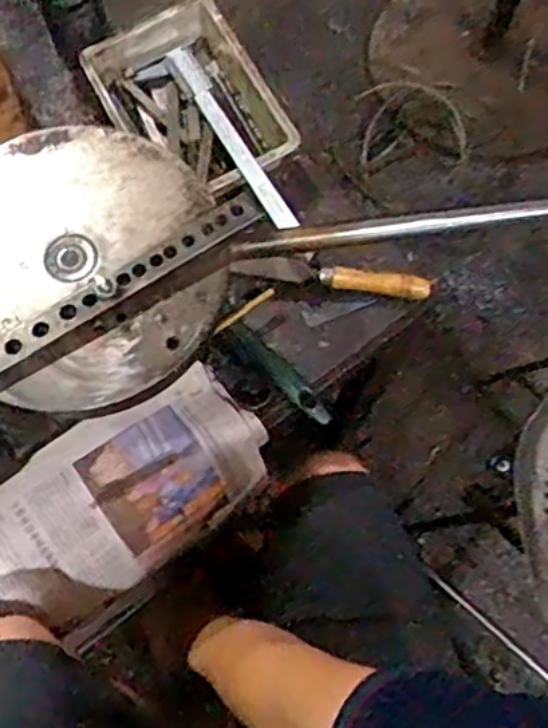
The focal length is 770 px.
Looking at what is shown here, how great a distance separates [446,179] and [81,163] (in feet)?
3.535

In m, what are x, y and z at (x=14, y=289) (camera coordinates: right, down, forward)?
(-0.157, -0.045, 0.459)

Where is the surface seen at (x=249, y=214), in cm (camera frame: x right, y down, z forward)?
(-1.5, -9.1, 46.7)

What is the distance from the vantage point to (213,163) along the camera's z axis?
0.635 metres

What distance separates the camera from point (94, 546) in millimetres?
549

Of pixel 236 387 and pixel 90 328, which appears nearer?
pixel 90 328

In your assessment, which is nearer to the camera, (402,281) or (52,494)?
(52,494)

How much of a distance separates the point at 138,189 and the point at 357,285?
7.85 inches

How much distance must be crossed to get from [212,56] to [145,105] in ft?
0.260

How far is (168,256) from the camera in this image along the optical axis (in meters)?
0.458

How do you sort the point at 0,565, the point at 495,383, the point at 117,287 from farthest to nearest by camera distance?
the point at 495,383 → the point at 0,565 → the point at 117,287

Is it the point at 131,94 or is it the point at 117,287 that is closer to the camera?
the point at 117,287

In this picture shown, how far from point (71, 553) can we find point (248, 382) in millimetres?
175

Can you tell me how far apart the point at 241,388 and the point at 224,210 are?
0.530ft

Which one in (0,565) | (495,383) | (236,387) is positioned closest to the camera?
(0,565)

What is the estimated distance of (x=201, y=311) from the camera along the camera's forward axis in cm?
46.0

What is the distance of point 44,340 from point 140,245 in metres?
0.084

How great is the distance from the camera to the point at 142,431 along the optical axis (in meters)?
0.556

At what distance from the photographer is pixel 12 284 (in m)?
0.461

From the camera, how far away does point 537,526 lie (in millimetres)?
624

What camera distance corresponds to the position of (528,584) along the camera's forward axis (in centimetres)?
61.3

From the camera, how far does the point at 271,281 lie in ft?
1.975

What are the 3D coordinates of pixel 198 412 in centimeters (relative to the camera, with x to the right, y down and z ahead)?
(-5.7, 3.7, 58.3)
